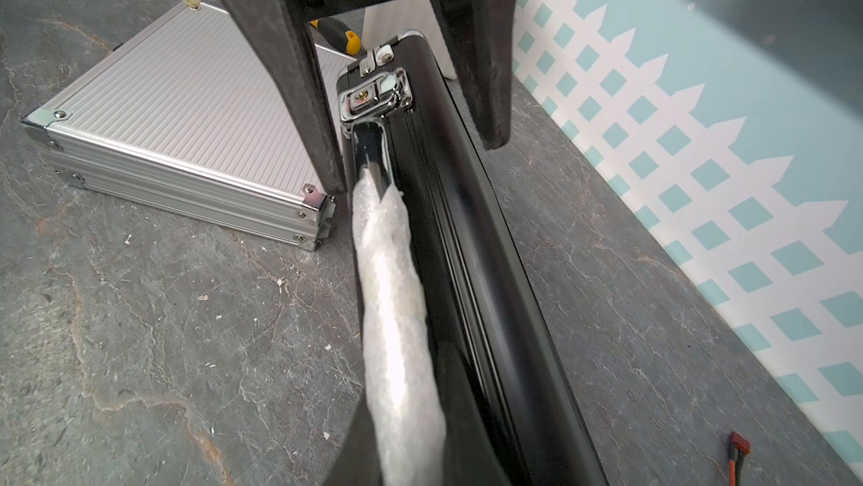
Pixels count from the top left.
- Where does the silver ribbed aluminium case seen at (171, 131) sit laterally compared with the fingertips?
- 185 millimeters left
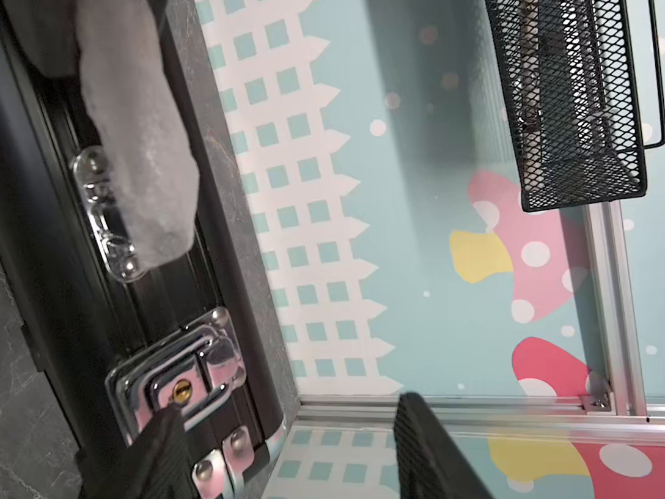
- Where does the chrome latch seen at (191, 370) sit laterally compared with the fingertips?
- 25 millimeters left
